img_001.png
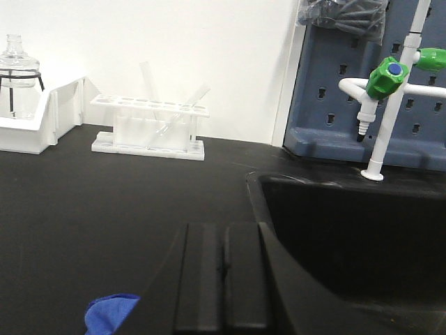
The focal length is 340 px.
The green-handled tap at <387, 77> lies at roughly 0.46m from the camera.
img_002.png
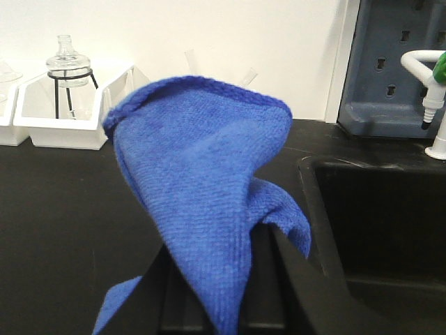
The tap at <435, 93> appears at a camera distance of 0.46m.
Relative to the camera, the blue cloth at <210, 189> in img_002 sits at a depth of 0.10m.
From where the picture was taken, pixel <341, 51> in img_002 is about 0.73m away.
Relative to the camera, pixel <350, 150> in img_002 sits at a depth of 0.68m.
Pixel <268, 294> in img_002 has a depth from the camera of 0.08m.
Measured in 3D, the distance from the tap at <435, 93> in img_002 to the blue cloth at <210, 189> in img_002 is 0.46m.
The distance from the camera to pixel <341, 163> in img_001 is 0.76m.
